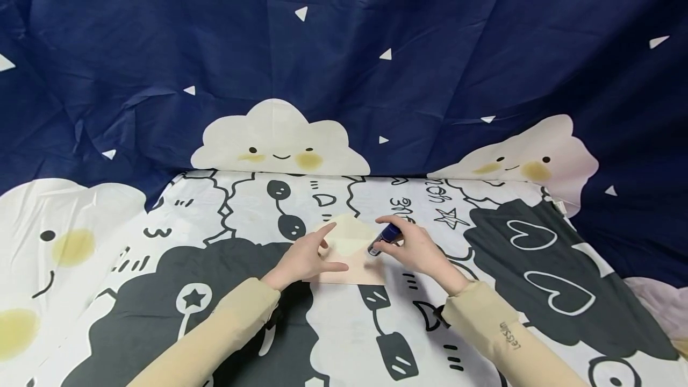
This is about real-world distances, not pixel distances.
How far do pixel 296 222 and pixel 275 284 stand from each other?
26.5cm

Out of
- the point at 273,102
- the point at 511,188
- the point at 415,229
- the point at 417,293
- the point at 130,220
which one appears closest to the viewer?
the point at 415,229

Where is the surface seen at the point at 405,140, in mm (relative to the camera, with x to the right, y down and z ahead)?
(163, -141, 618)

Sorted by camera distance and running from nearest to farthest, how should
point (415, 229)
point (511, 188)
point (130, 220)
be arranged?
point (415, 229)
point (130, 220)
point (511, 188)

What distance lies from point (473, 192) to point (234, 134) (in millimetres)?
652

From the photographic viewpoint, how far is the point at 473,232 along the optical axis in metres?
0.607

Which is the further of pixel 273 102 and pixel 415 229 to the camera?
pixel 273 102

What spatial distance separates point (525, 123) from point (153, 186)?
0.878 m

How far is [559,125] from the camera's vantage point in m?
0.615

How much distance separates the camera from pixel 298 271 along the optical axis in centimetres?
37.8

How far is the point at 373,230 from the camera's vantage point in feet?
1.953

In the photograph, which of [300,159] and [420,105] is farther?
[300,159]

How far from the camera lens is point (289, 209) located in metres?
0.639

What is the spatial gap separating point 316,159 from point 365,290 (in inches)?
15.18

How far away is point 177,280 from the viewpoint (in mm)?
496

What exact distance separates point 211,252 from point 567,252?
783 millimetres

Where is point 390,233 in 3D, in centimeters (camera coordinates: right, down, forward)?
(8.7, 7.4, 42.3)

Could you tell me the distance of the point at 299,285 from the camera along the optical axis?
494 millimetres

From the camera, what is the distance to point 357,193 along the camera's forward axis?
2.277 ft

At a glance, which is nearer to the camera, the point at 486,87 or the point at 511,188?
the point at 486,87

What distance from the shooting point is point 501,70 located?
49.3 centimetres

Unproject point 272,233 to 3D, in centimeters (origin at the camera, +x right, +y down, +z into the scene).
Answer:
(-14.8, 10.3, 58.3)

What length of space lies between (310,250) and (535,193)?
26.41 inches
